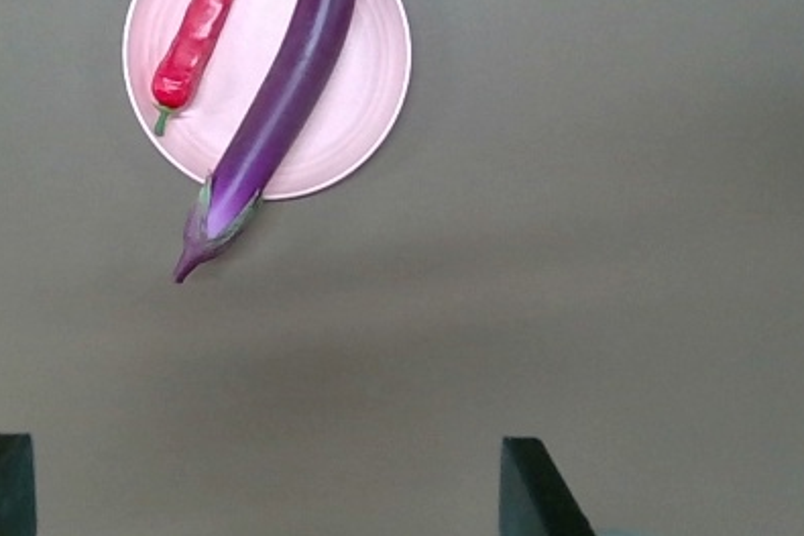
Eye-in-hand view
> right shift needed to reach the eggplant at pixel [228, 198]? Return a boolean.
false
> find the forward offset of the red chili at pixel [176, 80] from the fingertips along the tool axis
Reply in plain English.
Measured along the approach axis, the fingertips are short of the red chili at pixel [176, 80] by 38.1 centimetres.
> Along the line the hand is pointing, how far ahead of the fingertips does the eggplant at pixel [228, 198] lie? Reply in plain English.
Along where the gripper points, the separation between its tips and the eggplant at pixel [228, 198] is 35.9 centimetres.
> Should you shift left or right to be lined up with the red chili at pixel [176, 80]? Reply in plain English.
Horizontally, the red chili at pixel [176, 80] is offset from the gripper to the left.
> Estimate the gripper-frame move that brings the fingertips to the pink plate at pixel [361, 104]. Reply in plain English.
Using the gripper's own axes, the move from the fingertips to the pink plate at pixel [361, 104] is 3.9 centimetres to the right, 6.3 centimetres up and 40.0 centimetres forward.
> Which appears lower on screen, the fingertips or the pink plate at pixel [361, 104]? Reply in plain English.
In the image, the fingertips appear lower than the pink plate at pixel [361, 104].
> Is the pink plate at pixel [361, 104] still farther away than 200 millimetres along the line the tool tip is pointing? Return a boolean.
true
